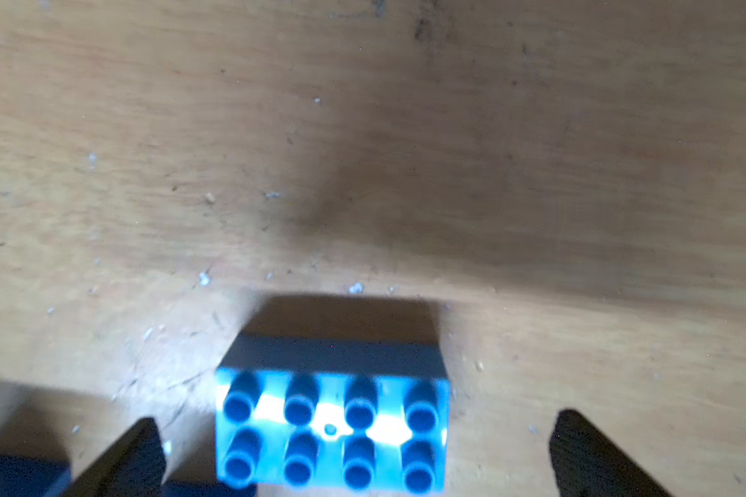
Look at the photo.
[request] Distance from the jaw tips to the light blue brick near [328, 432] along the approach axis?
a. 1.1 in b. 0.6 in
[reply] b. 0.6 in
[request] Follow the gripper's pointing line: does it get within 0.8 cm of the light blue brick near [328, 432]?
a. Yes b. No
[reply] b. No
